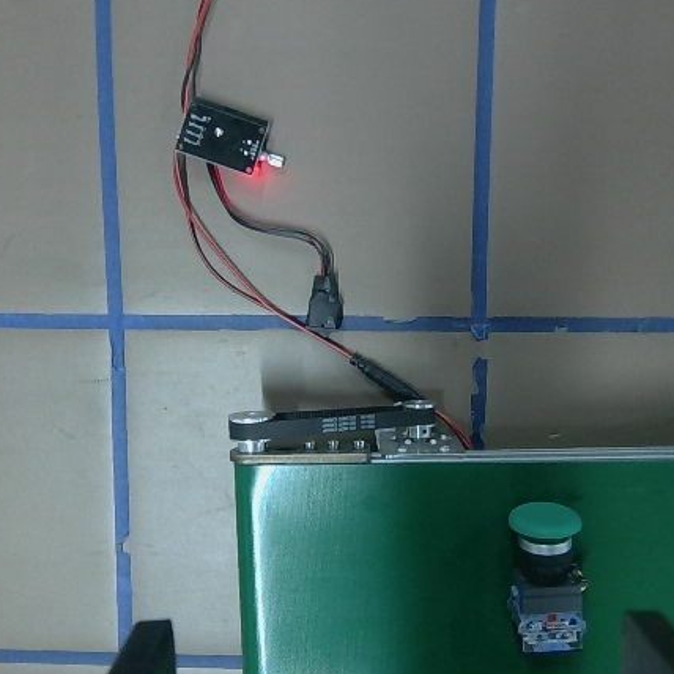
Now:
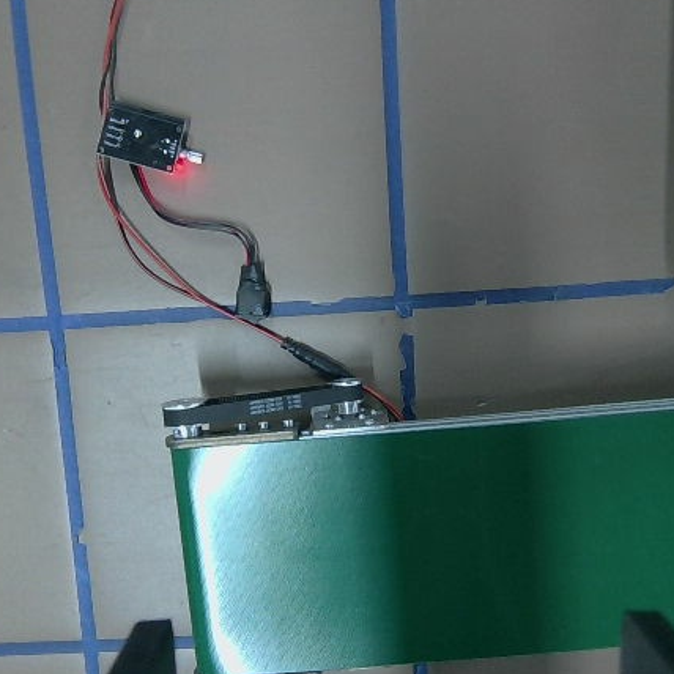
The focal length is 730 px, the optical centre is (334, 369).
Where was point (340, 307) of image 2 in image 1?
[414, 326]
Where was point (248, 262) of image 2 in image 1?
[322, 272]
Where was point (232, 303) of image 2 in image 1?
[302, 313]
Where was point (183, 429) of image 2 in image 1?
[249, 443]
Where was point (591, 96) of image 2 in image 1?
out of view
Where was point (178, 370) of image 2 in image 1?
[240, 380]
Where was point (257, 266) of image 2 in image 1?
[331, 278]
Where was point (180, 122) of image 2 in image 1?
[263, 123]
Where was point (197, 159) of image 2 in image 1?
[277, 163]
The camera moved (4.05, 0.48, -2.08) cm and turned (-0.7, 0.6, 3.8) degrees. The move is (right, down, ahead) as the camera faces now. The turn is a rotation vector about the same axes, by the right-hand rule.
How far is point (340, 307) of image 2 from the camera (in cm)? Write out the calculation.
In image 1: (414, 326)
Lens distortion: small
With the camera's turn undone = (414, 326) rotated by (0.7, -0.6, -3.8) degrees = (403, 312)
Parallax in x = 403 - 340 = 63 px
Pixels from centre = 403 - 334 = 69 px
Depth = (focal length * move right - pixels from centre * move ahead) / parallax = (730 * 4.05 - 69 * (-2.08)) / 63 = (2956.5 - (-143.52)) / 63 = 3100.02 / 63 = 49.2 cm
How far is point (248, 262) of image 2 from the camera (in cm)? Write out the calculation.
In image 1: (322, 272)
Lens distortion: small
With the camera's turn undone = (322, 272) rotated by (0.7, -0.6, -3.8) degrees = (308, 264)
Parallax in x = 308 - 248 = 60 px
Pixels from centre = 308 - 334 = -26 px
Depth = (focal length * move right - pixels from centre * move ahead) / parallax = (730 * 4.05 - (-26) * (-2.08)) / 60 = (2956.5 - 54.08) / 60 = 2902.42 / 60 = 48.4 cm
